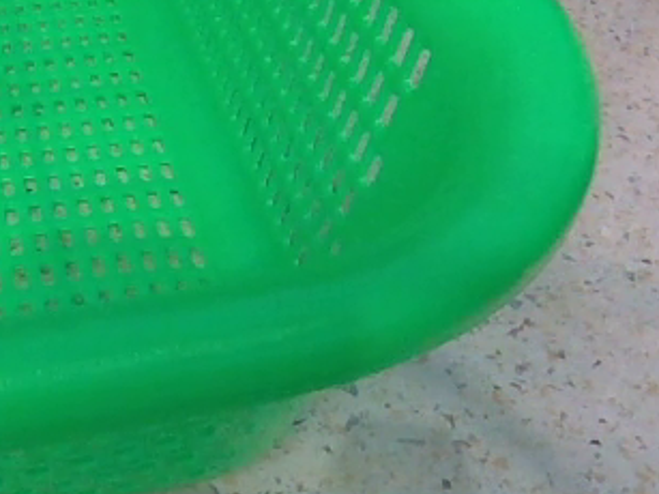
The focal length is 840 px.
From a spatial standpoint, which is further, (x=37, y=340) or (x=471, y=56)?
(x=471, y=56)

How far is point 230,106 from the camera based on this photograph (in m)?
0.231

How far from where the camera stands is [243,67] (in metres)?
0.222

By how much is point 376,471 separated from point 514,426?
0.119 feet

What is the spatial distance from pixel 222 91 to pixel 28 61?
72 millimetres

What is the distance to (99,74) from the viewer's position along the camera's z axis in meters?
0.261

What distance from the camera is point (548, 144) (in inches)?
4.85

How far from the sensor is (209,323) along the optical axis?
0.315 ft

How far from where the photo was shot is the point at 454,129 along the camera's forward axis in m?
0.138

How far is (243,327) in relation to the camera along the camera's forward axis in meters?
0.097

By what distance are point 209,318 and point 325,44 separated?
10.0cm

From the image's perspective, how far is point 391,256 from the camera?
108 millimetres

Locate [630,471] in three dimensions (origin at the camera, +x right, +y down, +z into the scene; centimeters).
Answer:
(6.8, 5.1, 19.9)

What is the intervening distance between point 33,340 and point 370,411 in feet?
0.402

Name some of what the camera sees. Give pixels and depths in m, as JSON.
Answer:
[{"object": "green basket", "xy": [471, 179], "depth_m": 0.120}]

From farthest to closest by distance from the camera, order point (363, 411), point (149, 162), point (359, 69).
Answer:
point (149, 162), point (363, 411), point (359, 69)

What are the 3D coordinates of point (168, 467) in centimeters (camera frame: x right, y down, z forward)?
(-3.1, 4.3, 15.9)
